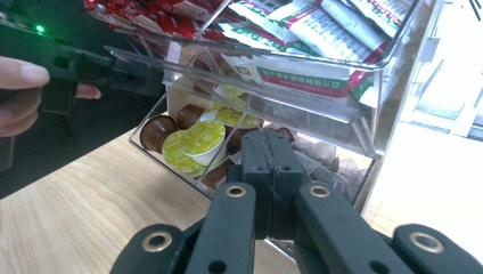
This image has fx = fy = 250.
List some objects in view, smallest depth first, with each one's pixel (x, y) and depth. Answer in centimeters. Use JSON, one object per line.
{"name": "white green snack packet", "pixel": [357, 24], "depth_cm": 14.2}
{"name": "white green snack packet", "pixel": [312, 82], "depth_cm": 14.3}
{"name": "white green snack packet", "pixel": [310, 23], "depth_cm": 14.6}
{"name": "clear plastic organizer", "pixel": [363, 123], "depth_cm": 15.1}
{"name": "white green snack packet", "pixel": [242, 66], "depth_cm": 17.3}
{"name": "white green snack packet", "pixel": [250, 34], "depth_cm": 17.6}
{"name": "red snack packet", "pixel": [187, 27], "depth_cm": 18.5}
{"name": "red snack packet", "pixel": [165, 21], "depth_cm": 18.8}
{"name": "brown coffee capsule", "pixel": [335, 164], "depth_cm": 24.4}
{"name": "brown coffee capsule", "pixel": [215, 175], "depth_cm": 26.2}
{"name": "brown coffee capsule", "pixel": [235, 140], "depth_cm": 26.6}
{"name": "brown coffee capsule", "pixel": [154, 133], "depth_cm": 30.7}
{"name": "brown coffee capsule", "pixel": [189, 114], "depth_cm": 32.6}
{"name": "clear plastic organizer", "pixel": [177, 110], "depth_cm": 33.7}

